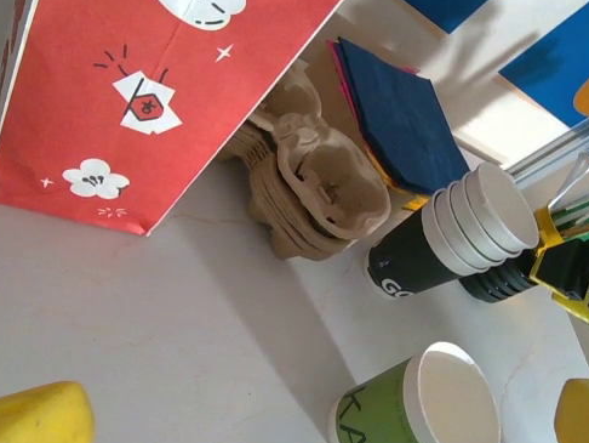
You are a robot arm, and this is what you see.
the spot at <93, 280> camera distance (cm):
32.5
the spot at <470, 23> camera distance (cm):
65.3
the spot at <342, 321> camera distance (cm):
44.8
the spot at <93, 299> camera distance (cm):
31.9
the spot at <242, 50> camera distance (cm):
23.2
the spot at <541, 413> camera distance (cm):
58.3
